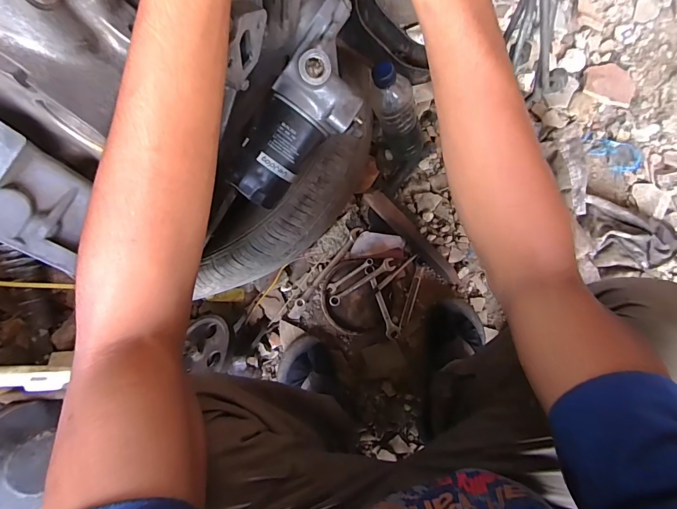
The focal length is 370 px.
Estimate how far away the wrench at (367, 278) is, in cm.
69.8
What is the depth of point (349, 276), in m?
0.691
